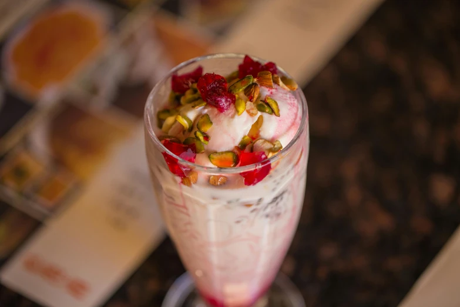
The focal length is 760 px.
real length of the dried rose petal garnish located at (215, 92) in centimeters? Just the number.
2.0
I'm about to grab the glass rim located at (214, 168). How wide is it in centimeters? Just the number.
7.7
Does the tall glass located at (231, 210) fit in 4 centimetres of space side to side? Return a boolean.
False
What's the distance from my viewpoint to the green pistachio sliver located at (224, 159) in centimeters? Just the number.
35.5
